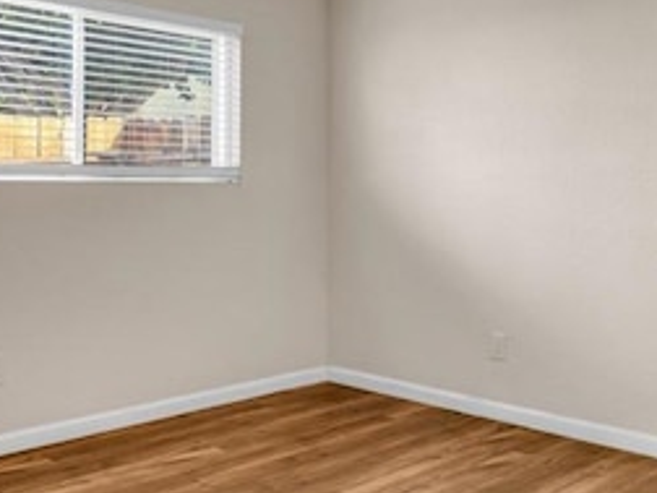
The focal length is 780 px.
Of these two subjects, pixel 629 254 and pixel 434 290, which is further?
pixel 434 290

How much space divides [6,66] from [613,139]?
2776mm

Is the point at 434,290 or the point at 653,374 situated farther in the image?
the point at 434,290

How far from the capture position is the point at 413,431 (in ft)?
12.7

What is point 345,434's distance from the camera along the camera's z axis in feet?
12.5

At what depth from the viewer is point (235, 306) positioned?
4.34m

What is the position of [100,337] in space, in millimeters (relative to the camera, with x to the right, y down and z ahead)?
(-1116, 440, 3745)

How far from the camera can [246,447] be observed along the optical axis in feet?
11.7

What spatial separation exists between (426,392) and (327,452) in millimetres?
1013

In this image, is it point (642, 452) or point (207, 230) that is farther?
point (207, 230)

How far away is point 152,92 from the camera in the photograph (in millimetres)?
3958

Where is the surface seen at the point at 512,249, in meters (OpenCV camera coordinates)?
(0.92, 0.01, 3.98)

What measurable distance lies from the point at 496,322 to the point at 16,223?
240 centimetres

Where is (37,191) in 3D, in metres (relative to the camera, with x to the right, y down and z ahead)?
(-1.34, -0.25, 3.49)

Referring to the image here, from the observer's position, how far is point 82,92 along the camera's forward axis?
12.0ft

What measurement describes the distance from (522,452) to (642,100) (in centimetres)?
167

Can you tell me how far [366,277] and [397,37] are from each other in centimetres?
141

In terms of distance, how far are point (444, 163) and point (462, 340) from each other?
0.96 metres

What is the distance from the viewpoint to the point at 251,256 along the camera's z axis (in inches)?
174

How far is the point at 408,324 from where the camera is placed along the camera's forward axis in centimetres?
444

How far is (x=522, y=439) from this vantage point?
376 centimetres
